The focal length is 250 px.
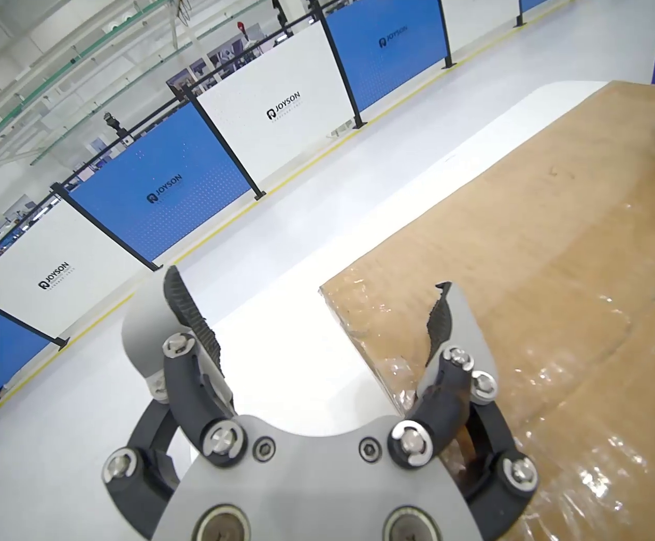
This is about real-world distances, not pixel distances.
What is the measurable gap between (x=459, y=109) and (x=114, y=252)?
3544 mm

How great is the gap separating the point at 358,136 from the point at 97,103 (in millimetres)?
6938

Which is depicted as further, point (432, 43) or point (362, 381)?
point (432, 43)

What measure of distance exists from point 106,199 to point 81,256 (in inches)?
25.35

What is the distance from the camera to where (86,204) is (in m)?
2.10

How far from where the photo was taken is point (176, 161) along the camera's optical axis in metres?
2.30

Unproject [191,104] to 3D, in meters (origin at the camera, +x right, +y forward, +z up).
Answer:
(-1.237, 2.168, 1.513)

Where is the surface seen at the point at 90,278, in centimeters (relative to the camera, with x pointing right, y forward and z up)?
(-244.8, 235.5, -7.5)

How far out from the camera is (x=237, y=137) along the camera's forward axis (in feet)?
8.05

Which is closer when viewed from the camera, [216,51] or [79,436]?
[79,436]

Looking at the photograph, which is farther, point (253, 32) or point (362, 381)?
point (253, 32)

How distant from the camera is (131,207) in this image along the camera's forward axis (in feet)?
7.49

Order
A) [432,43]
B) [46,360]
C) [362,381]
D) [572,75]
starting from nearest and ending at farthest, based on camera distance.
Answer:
[362,381]
[572,75]
[46,360]
[432,43]

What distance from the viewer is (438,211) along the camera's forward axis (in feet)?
0.55

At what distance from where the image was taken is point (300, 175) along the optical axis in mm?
2679

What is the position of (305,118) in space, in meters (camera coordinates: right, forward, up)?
(-0.232, 2.672, 1.646)

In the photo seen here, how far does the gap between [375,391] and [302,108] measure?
300.7 cm

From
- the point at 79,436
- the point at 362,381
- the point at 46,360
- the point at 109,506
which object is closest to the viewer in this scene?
the point at 362,381

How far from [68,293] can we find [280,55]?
3197 millimetres

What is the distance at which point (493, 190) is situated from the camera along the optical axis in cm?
16.6

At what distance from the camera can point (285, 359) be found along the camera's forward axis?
341 mm

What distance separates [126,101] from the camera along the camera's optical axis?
5514mm

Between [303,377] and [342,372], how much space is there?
5.3 centimetres
